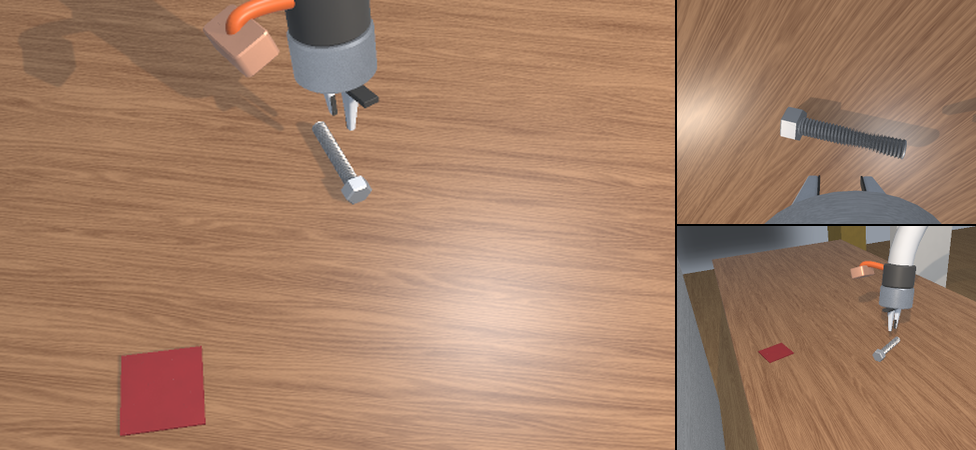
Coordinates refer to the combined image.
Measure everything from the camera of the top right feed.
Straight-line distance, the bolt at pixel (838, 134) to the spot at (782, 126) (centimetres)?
My estimate is 4.5cm.
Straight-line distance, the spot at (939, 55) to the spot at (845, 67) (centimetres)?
My estimate is 6.6cm.
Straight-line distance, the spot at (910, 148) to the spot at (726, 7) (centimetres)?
My estimate is 19.1cm.
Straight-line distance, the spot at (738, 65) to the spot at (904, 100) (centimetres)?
My estimate is 14.5cm.
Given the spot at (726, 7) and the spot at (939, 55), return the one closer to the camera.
That's the spot at (939, 55).
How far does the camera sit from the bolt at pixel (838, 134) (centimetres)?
About 16.9cm.
